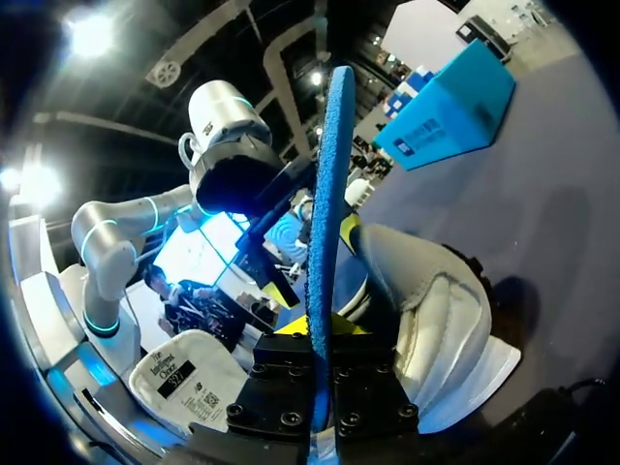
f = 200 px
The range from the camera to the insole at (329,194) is 7 centimetres.
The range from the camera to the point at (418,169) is 49 centimetres.
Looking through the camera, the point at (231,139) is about 20 centimetres away.
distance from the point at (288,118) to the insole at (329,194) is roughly 767 centimetres
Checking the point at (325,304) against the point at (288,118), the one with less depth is the point at (325,304).
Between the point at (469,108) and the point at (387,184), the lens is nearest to the point at (469,108).
